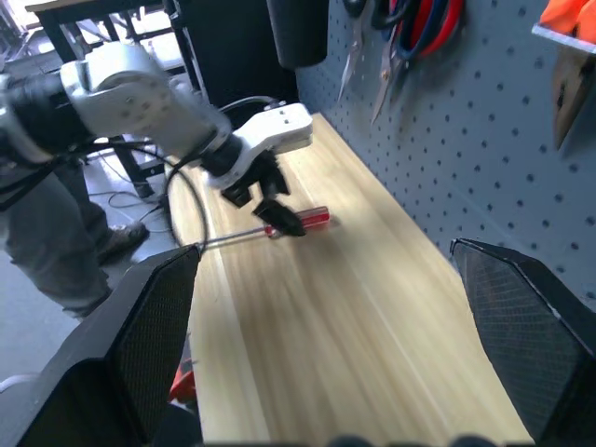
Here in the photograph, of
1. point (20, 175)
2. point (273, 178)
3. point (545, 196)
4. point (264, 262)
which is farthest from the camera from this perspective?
point (264, 262)

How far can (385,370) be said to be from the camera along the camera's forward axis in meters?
0.33

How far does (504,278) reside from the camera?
80mm

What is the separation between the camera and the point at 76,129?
0.28 meters

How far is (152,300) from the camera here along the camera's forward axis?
7.3cm

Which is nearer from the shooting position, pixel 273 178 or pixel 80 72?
pixel 80 72

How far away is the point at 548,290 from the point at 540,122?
210 millimetres

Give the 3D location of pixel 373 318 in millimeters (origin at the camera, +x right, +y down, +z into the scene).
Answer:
(79, 92, 363)

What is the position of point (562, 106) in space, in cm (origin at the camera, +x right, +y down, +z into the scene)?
(14.5, -6.4, 19.7)

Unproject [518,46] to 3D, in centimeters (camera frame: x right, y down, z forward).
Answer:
(14.1, -11.3, 22.9)

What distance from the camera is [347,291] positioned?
0.39 meters

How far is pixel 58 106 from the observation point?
268 mm

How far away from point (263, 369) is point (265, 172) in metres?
0.19

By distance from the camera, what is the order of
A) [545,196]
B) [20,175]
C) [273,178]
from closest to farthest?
[545,196] → [20,175] → [273,178]

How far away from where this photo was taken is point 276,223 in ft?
1.29

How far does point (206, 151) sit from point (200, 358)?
0.20 metres

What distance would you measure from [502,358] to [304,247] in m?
0.36

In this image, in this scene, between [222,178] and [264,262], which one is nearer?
[222,178]

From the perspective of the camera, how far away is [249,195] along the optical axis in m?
0.39

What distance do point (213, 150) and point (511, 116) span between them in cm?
24.0

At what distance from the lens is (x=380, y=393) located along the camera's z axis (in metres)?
0.31

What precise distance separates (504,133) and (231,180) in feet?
0.76

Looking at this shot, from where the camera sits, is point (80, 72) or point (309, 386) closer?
point (80, 72)
